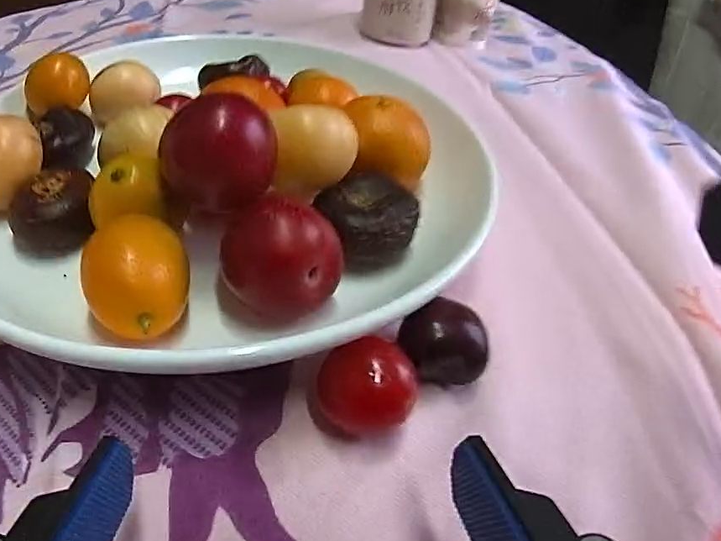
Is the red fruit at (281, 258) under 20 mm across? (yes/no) no
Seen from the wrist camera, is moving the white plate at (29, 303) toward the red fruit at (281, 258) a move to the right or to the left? right
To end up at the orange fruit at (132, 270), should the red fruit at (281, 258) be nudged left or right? left
